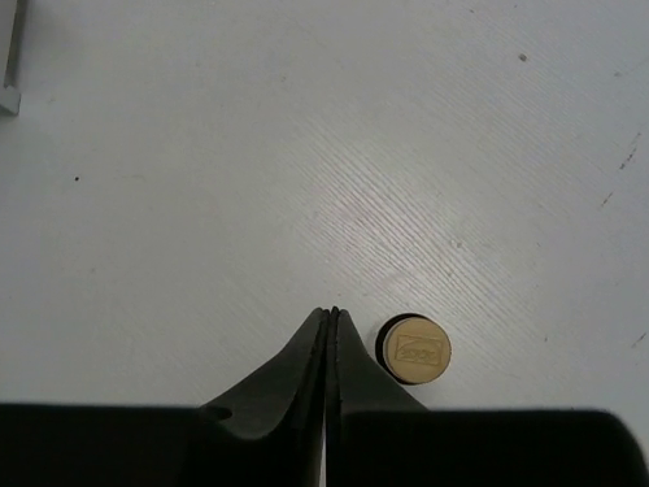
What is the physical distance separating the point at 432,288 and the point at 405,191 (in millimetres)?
75

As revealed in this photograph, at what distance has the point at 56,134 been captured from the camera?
1.357 ft

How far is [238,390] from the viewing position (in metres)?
0.087

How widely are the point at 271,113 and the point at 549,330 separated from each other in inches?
10.34

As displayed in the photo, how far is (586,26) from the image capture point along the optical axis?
1.287 feet

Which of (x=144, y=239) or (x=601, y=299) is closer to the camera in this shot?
(x=601, y=299)

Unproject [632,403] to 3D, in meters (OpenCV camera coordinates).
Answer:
(0.214, 0.111, 0.335)

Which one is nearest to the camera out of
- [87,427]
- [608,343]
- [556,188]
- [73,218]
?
[87,427]

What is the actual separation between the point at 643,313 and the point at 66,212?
1.424ft

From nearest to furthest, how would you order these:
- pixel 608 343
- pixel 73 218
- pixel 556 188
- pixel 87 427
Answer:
pixel 87 427
pixel 608 343
pixel 556 188
pixel 73 218

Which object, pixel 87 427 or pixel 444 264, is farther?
pixel 444 264

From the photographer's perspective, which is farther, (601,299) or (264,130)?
(264,130)

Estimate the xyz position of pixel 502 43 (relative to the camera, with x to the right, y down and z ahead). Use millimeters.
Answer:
(140, -157, 396)

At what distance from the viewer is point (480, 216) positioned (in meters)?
0.371

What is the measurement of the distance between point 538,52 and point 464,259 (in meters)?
0.175

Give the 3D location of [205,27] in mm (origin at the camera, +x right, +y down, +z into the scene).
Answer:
(-95, -173, 421)

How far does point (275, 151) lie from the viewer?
39.5 centimetres

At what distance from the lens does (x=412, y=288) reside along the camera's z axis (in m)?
0.365

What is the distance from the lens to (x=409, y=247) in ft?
1.217

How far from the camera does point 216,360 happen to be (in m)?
0.368

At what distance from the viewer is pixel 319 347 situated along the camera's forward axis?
11.4cm

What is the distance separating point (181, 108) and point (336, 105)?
122 mm

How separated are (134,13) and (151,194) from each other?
6.11 inches
